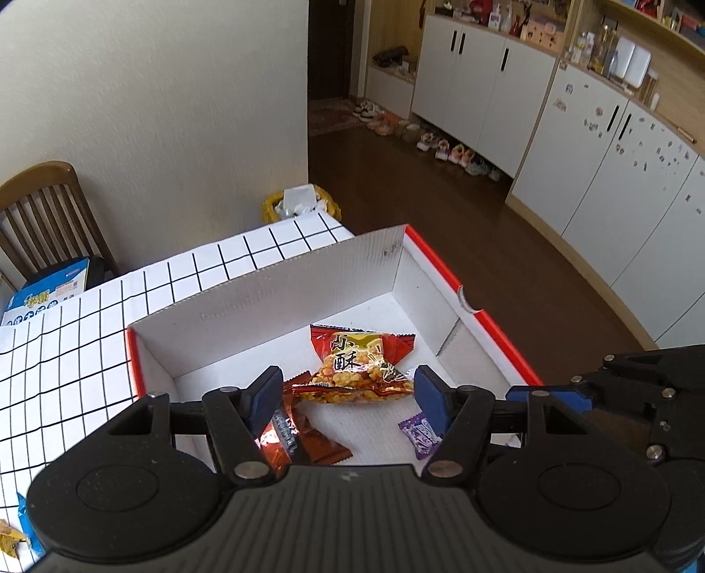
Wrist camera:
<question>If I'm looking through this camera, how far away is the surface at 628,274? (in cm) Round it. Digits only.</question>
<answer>122</answer>
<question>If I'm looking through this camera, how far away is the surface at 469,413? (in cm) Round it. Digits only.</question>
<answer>8</answer>
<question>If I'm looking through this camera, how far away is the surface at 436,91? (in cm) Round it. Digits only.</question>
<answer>185</answer>
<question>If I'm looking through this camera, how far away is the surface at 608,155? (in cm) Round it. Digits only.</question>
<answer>109</answer>
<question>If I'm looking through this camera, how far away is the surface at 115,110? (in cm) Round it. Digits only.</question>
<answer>66</answer>
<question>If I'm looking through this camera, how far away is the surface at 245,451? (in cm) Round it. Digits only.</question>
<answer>7</answer>
